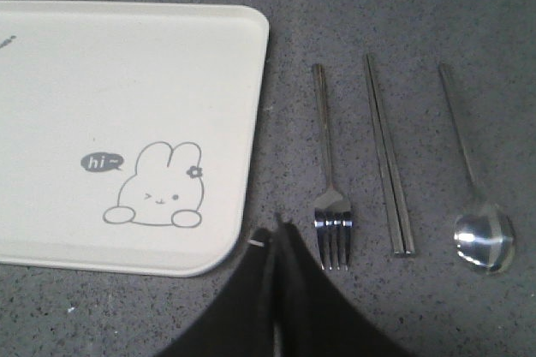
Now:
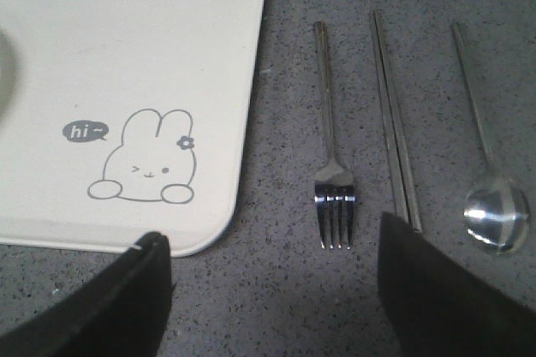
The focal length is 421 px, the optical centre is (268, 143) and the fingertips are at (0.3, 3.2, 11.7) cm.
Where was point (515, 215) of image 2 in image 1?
[502, 238]
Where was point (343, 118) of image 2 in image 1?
[340, 149]
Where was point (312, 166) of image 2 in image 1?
[312, 193]
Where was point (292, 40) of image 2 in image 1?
[292, 80]
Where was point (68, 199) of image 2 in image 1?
[85, 223]
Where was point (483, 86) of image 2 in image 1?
[469, 120]
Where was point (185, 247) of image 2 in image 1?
[193, 267]
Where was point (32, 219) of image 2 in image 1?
[51, 242]
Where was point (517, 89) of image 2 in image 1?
[500, 123]
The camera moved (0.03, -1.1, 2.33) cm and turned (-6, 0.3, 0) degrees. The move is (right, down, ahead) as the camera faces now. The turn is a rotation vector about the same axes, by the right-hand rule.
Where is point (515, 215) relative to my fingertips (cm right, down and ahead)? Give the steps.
Match in image 1: (502, 238)
Lens distortion: small
Without the rotation = (502, 238) rotated by (6, -0.3, 0) degrees = (495, 192)
Disparity in y = 192 - 215 = -23 px
Pixels from centre = 192 - 143 = 49 px
Depth = (focal length * move down - pixels from centre * move ahead) / disparity = (421 * (-1.1) - 49 * 2.33) / (-23) = (-463.1 - 114.17) / (-23) = -577.27 / (-23) = 25.1 cm
Right of the camera ≈ 14.6 cm
Down from the camera ≈ 4.2 cm
From the fingertips = (right, down, depth) - fingertips = (14.6, 4.2, 25.1) - (0.3, 3.2, 11.7) = (14.3, 1.0, 13.4) cm
Between the fingers? no
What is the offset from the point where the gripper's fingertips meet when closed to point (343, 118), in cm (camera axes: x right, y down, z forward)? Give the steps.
Match in image 1: (340, 149)
Lens distortion: small
Without the rotation = (340, 149) rotated by (6, -0.3, 0) degrees = (338, 105)
Disparity in y = 105 - 118 = -13 px
Pixels from centre = 105 - 143 = -38 px
Depth = (focal length * move down - pixels from centre * move ahead) / disparity = (421 * (-1.1) - (-38) * 2.33) / (-13) = (-463.1 - (-88.54)) / (-13) = -374.56 / (-13) = 28.8 cm
Right of the camera = (x - centre x) * depth / focal length = (343 - 268) * 28.8 / 421 = 5.1 cm
Down from the camera = (y - centre y) * depth / focal length = (118 - 143) * 28.8 / 421 = -1.7 cm
From the fingertips = (right, down, depth) - fingertips = (5.1, -1.7, 28.8) - (0.3, 3.2, 11.7) = (4.8, -4.9, 17.1) cm
Between the fingers? no
